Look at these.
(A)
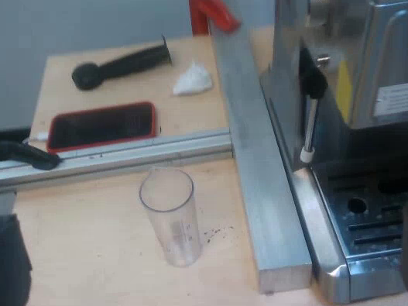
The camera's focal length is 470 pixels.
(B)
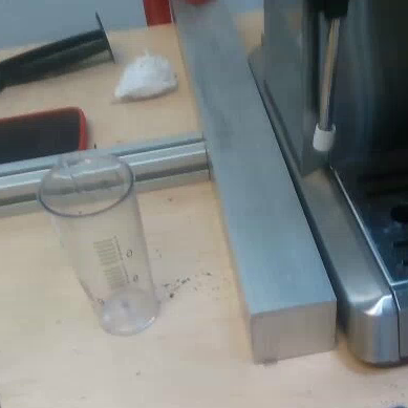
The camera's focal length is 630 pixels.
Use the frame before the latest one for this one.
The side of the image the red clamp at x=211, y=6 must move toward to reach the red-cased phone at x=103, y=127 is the left.
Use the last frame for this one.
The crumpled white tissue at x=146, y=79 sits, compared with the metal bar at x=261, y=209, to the left in the photo.
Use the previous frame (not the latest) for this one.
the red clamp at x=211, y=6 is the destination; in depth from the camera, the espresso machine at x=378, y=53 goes farther
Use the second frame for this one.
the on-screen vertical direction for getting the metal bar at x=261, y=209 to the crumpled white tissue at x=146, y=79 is up
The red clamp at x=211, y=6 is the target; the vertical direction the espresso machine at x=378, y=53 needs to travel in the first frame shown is up.
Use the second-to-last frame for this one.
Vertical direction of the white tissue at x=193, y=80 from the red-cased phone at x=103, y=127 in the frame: up
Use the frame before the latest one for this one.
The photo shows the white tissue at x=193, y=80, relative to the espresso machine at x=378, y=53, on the left.
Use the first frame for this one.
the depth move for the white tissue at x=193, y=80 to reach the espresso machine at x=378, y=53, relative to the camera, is closer
